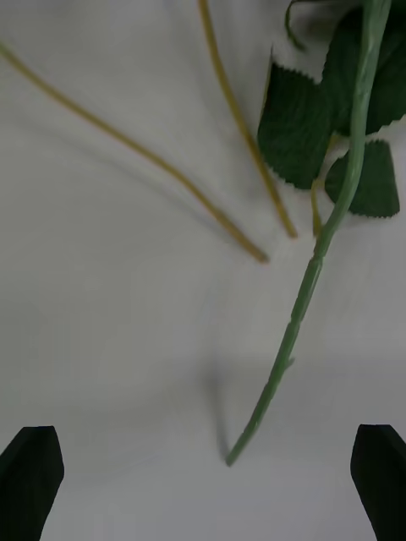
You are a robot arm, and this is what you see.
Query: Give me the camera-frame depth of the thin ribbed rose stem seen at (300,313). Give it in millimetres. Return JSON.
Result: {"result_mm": 176}
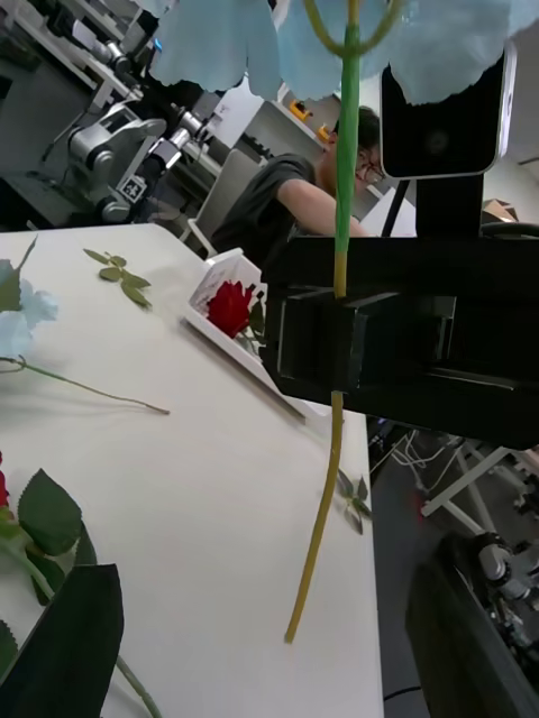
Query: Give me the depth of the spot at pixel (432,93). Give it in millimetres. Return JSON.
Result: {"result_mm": 142}
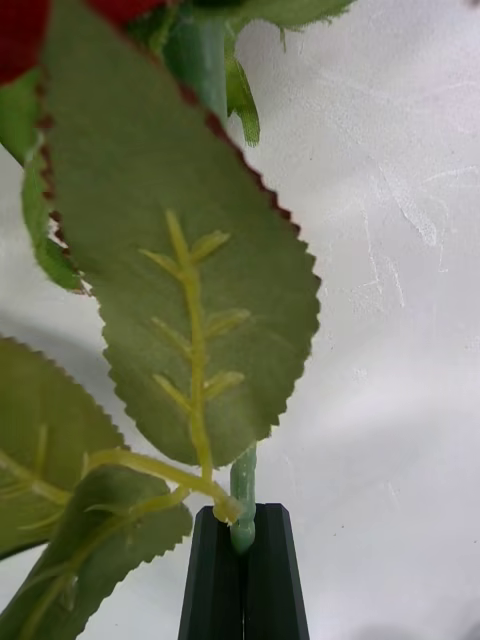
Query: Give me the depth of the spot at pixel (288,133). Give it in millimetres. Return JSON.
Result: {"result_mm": 85}
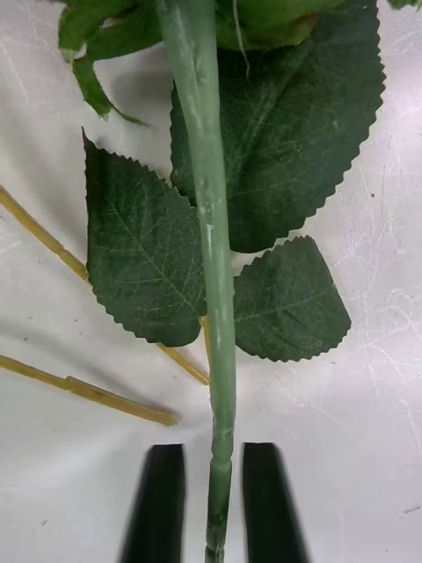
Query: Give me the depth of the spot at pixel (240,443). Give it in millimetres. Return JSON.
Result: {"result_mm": 120}
